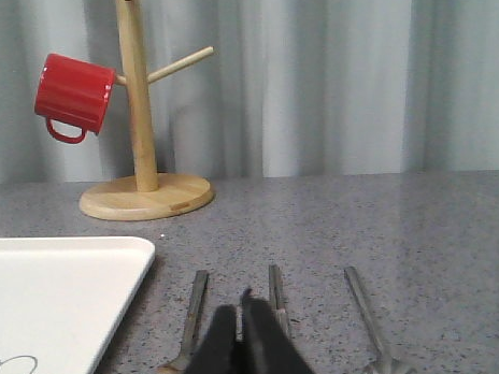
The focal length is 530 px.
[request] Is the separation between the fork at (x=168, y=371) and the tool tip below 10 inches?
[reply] Yep
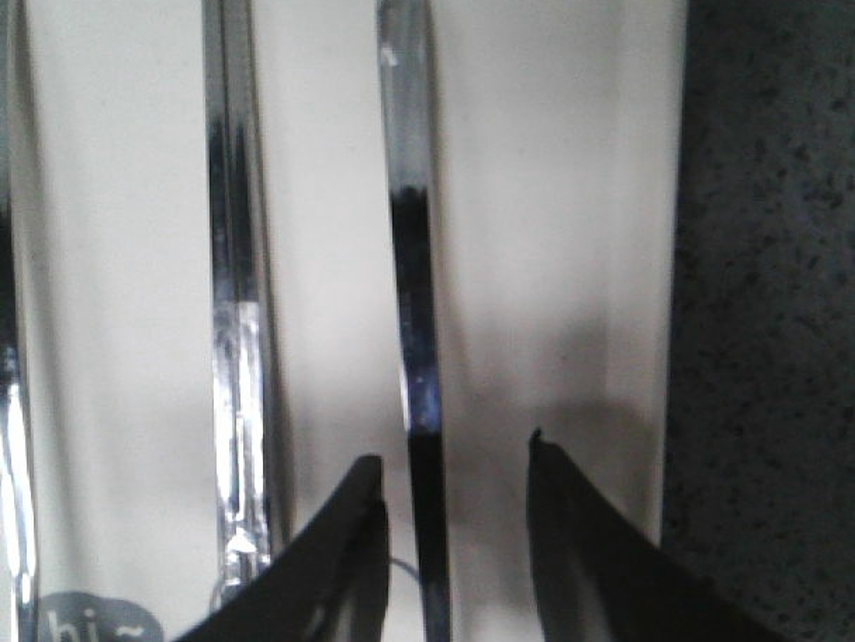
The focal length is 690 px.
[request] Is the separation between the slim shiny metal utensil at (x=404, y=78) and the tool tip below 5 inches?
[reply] Yep
